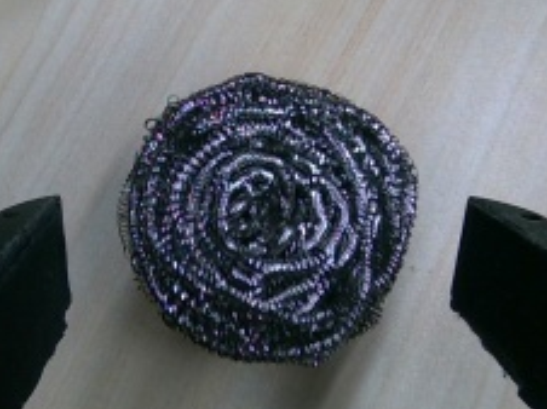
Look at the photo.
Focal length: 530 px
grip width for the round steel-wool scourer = 0.053 m
